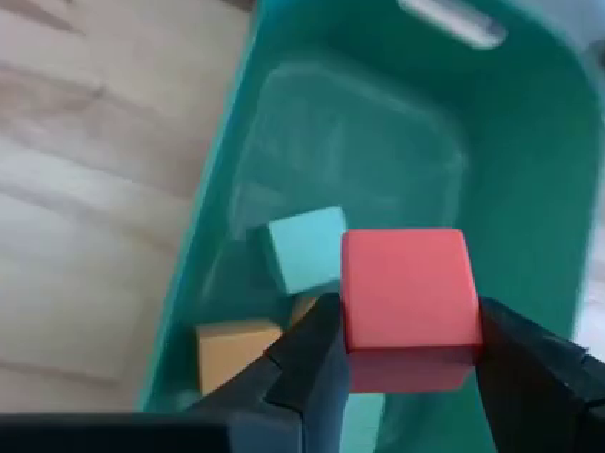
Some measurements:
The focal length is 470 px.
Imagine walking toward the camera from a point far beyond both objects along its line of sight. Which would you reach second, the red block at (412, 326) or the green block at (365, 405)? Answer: The red block.
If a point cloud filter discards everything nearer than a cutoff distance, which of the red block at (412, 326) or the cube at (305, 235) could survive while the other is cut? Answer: The cube.
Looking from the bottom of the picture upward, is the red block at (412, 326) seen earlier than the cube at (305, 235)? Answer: Yes.
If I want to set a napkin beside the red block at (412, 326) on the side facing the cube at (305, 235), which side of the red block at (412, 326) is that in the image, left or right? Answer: Left.
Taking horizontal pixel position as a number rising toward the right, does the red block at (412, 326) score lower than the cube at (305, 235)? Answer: No.
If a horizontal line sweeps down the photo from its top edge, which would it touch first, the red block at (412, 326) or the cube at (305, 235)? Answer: The cube.
